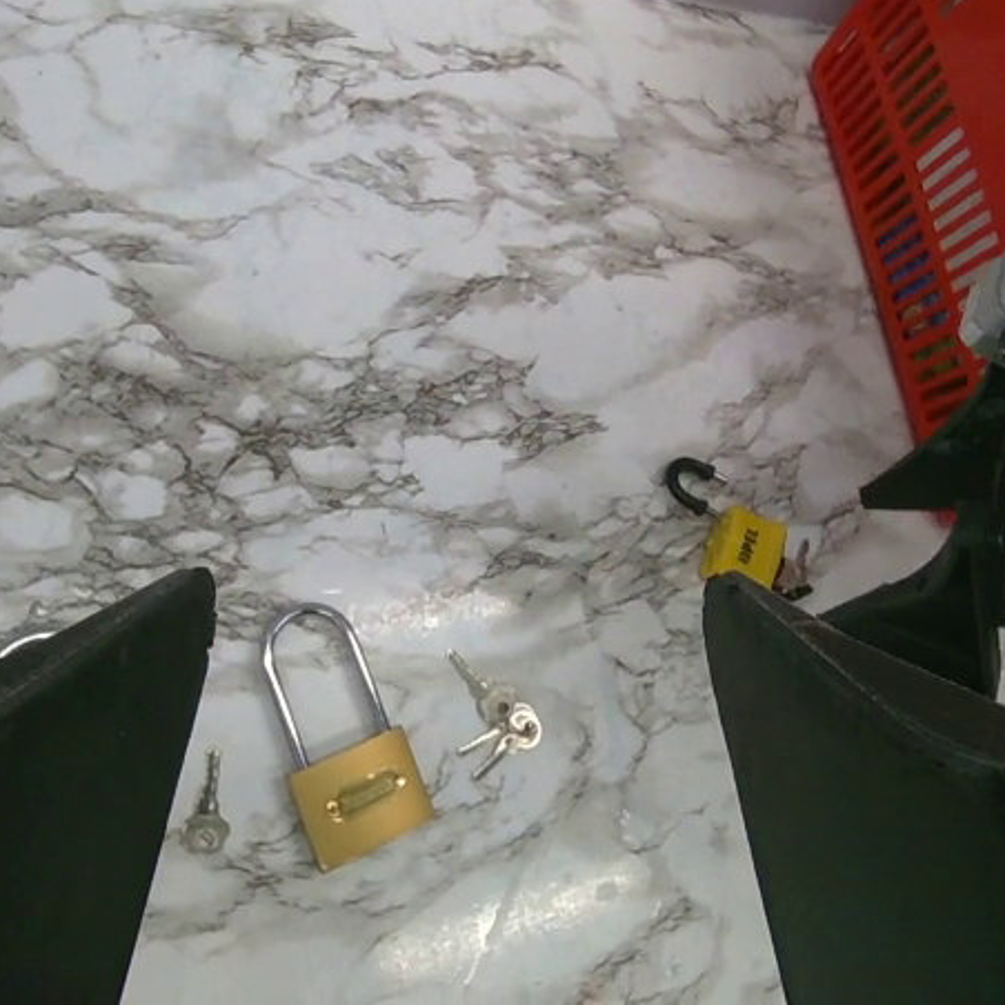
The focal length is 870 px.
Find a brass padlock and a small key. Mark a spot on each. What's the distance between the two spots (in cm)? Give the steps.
Brass padlock: pixel (361, 799), depth ≈ 38.4 cm
Small key: pixel (203, 837), depth ≈ 37.0 cm
Gap across the image ≈ 6.7 cm
Depth gap = 38.4 - 37.0 = 1.4 cm
Distance = √(gap across the image² + depth gap²) = √(6.7² + 1.4²) = 6.8 cm
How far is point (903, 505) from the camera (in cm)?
45.5
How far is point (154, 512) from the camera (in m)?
0.398
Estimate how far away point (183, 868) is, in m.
0.364
